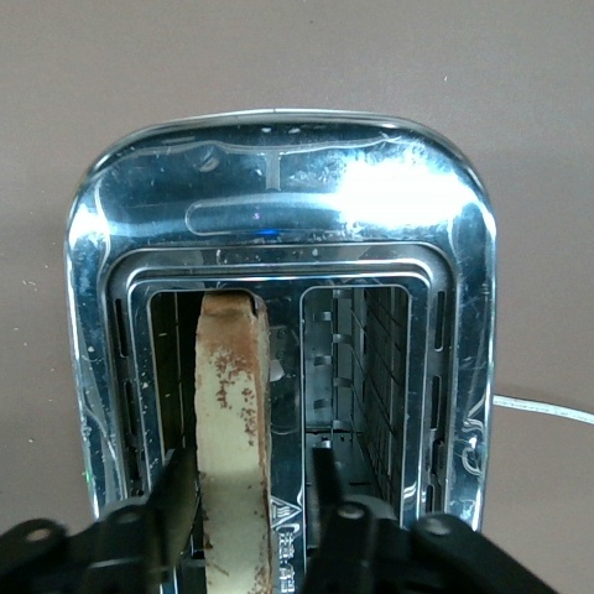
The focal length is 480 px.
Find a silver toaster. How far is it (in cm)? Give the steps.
Location: (352, 219)
Endpoints: (73, 351), (493, 351)
Size in the image = 493 − 73 = 420 px
Actual size ≈ 14.8 cm
Depth = focal length × actual size / size in the image = 480 × 14.8 / 420 = 16.9 cm
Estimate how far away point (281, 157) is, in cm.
15.5
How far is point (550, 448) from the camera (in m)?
0.376
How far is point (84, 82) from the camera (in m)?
0.317
